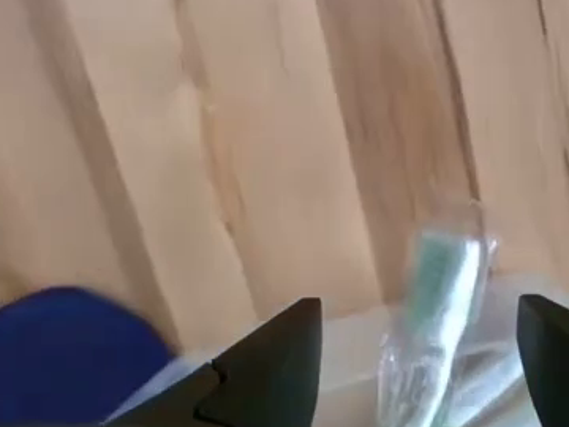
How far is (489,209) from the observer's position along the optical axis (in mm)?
188

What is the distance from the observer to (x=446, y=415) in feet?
0.644

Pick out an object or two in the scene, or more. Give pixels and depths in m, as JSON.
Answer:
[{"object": "blue lid", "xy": [38, 356], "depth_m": 0.232}]

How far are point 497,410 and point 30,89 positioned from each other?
0.707 ft

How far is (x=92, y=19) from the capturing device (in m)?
0.200

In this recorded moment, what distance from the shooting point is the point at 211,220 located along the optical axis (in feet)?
0.697

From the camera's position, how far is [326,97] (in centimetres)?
19.1

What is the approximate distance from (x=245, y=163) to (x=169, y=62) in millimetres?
45

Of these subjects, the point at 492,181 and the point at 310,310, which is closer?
the point at 310,310

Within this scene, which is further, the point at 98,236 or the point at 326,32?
the point at 98,236

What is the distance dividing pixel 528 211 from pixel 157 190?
14.5 cm

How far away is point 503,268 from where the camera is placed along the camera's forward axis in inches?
7.55

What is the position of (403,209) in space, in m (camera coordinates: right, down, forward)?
(0.047, -0.002, 0.195)

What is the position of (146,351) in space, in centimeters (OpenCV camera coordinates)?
(-5.6, 5.7, 22.4)

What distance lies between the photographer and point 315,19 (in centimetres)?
18.5

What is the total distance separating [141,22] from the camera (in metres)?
0.197

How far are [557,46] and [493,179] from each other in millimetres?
52
